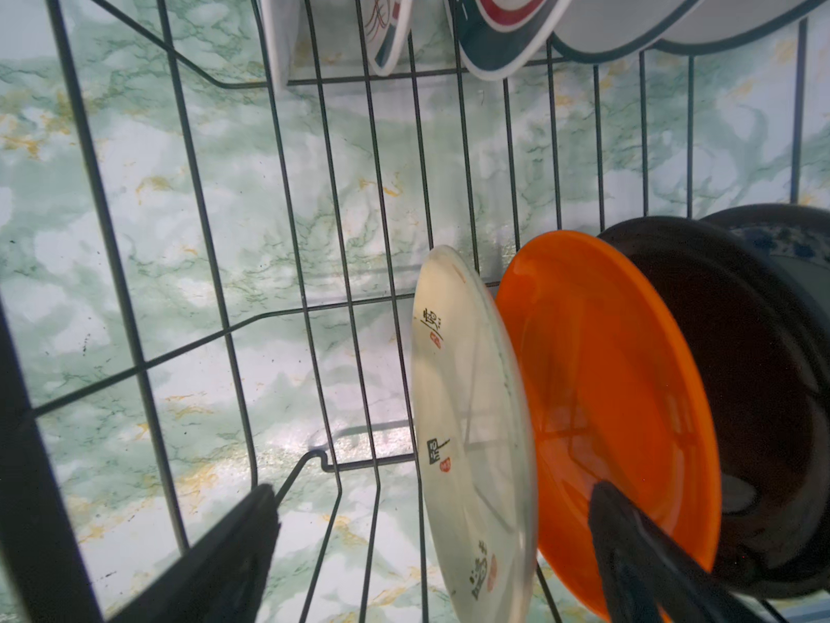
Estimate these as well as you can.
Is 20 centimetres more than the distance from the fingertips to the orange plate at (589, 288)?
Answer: yes
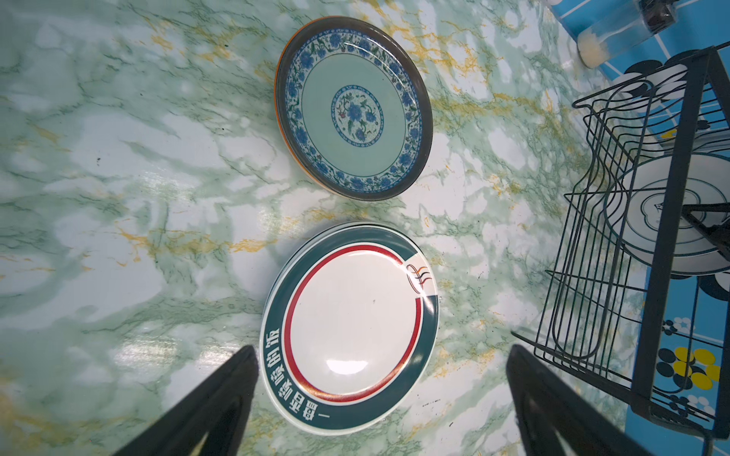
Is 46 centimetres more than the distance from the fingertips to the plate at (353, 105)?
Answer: yes
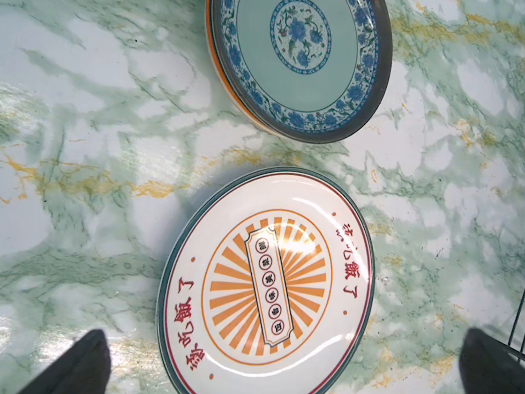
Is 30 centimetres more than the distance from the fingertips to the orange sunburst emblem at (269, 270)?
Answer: yes
